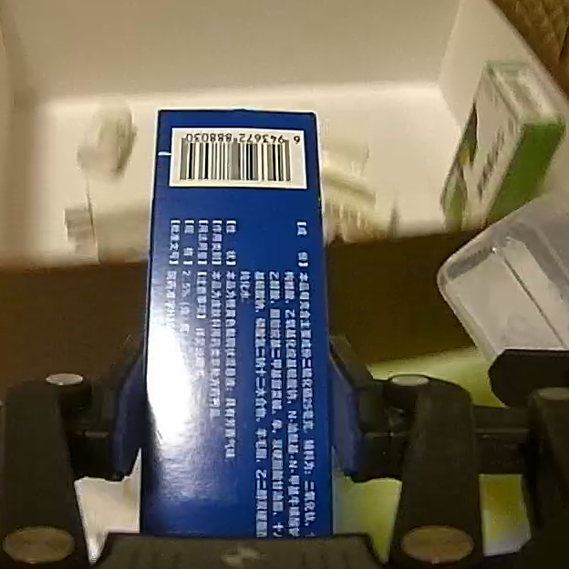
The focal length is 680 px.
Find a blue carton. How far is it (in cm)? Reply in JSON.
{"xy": [238, 442], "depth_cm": 12.5}
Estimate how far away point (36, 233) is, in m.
0.407
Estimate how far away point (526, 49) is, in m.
0.406
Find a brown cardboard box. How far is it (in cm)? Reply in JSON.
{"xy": [385, 51], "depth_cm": 50.8}
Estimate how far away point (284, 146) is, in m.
0.156
